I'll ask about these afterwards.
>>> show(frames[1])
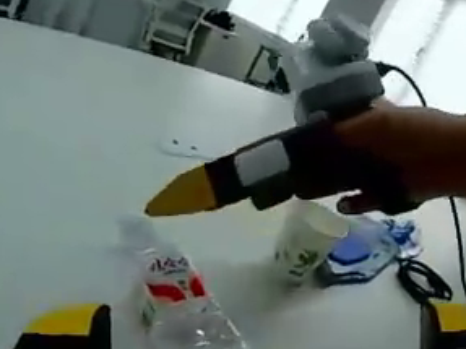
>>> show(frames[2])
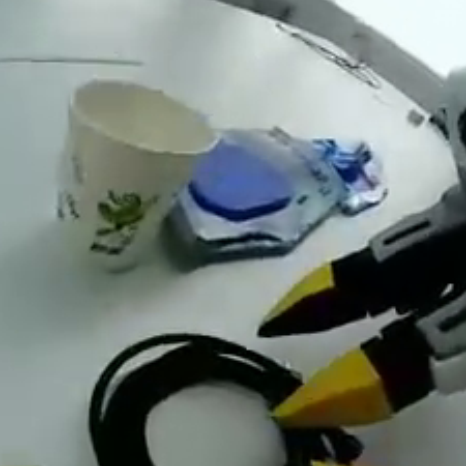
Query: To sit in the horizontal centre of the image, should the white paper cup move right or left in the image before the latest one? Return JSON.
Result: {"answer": "left"}
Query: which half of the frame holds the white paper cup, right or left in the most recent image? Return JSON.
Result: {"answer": "left"}
